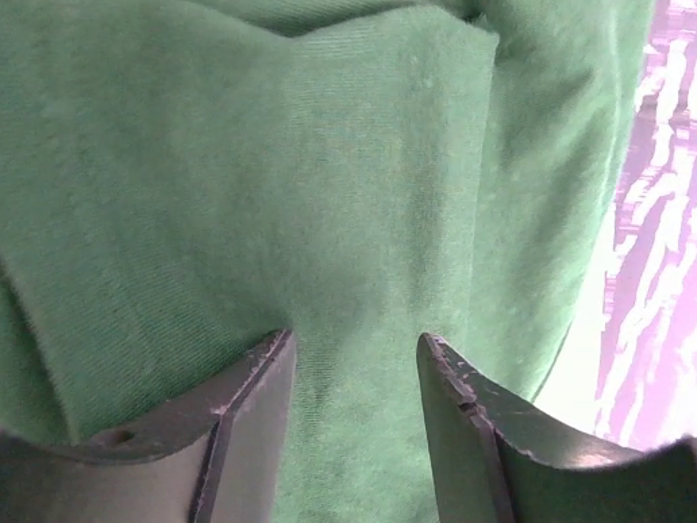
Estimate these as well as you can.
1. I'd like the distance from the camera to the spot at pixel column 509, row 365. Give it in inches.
approximately 8.4 in
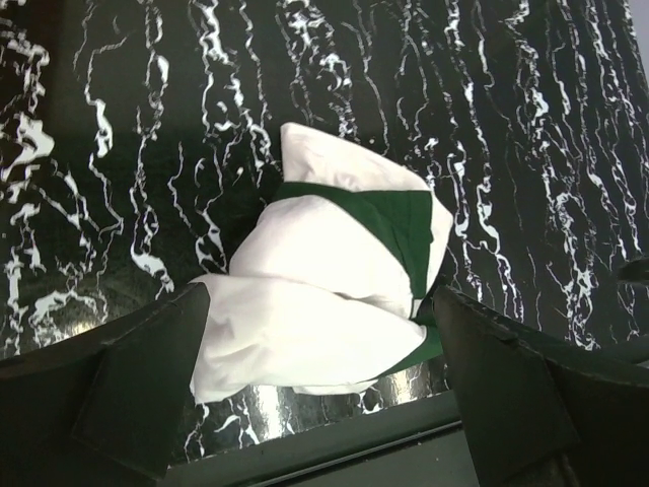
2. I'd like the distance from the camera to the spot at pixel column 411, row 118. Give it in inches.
approximately 18.6 in
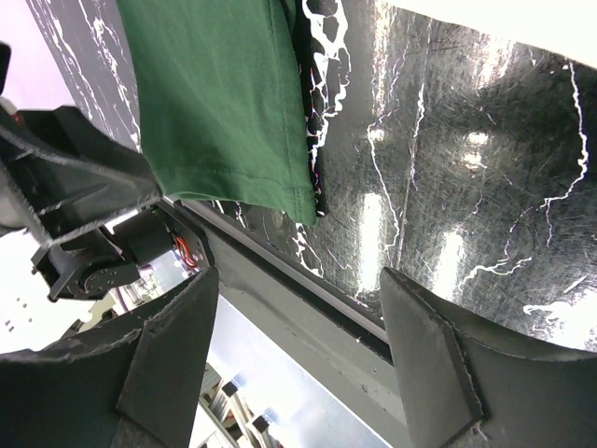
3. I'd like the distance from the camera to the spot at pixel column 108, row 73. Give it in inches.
approximately 15.3 in
